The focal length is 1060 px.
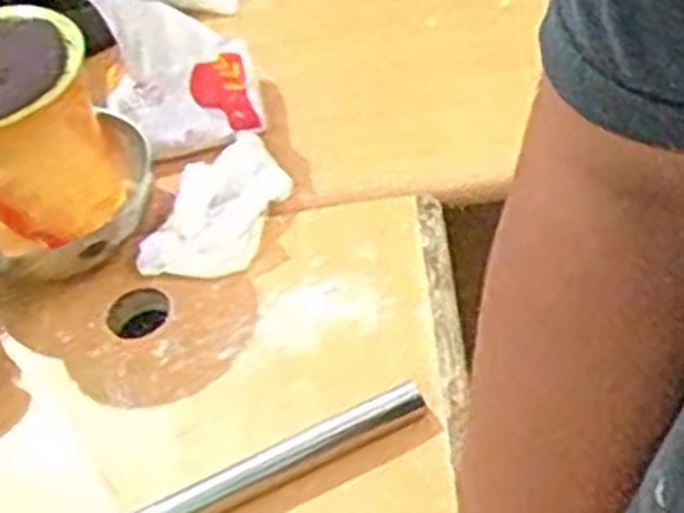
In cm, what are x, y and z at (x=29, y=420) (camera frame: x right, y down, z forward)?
(-22.5, 11.8, 76.1)

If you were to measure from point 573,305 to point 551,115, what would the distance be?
67 millimetres

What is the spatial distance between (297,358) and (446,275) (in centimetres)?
13.0

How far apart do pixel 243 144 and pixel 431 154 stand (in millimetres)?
160

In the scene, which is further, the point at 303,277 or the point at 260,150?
the point at 260,150

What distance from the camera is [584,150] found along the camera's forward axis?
0.360 m

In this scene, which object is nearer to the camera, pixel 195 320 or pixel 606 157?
pixel 606 157

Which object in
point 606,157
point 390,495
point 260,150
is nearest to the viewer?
point 606,157

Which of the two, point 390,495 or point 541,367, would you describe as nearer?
point 541,367

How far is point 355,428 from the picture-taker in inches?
27.50

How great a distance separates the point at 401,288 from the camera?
79.2 cm

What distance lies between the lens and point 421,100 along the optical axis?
943 millimetres

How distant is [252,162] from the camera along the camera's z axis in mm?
885

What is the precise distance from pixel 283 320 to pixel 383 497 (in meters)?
0.158

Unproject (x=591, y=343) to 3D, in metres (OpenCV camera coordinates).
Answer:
(0.089, 0.031, 0.376)

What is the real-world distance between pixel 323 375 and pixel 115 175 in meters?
0.246

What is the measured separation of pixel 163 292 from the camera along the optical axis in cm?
82.8

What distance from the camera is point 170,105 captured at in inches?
35.76

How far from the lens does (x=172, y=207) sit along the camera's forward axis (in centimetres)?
84.6

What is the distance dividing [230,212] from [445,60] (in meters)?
0.263

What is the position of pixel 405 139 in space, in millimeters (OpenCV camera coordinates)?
(54, -100, 911)

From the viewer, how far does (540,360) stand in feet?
1.251

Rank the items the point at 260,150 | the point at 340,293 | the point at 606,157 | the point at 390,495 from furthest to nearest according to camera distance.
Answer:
the point at 260,150
the point at 340,293
the point at 390,495
the point at 606,157
